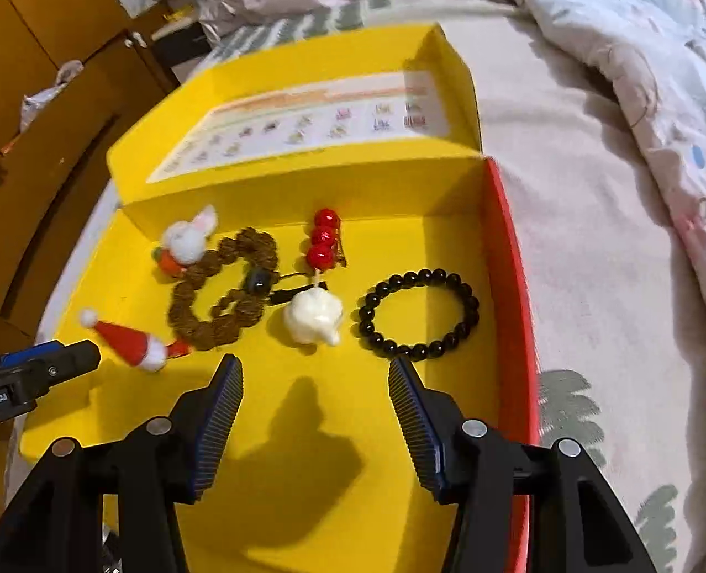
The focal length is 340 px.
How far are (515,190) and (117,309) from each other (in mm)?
370

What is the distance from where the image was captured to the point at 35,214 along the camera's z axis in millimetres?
609

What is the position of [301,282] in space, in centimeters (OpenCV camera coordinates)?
(-3.6, -0.3, 24.0)

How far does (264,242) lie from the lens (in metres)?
0.244

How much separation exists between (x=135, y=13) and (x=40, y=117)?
898 mm

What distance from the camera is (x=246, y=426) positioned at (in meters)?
0.189

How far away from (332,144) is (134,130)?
0.218 m

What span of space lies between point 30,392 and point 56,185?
0.954 m

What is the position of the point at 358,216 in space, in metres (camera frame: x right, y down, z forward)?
(0.005, -0.054, 0.260)

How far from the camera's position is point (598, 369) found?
0.169 m

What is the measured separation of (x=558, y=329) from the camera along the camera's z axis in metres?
0.187

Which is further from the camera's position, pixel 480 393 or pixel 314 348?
pixel 314 348

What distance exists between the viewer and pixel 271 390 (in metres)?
0.200

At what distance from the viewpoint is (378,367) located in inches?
7.67

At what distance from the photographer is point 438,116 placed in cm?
24.4

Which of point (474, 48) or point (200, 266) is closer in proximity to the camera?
point (200, 266)

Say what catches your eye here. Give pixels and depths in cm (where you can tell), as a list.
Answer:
- bed (590, 265): 20.2 cm
- black bead bracelet (419, 312)
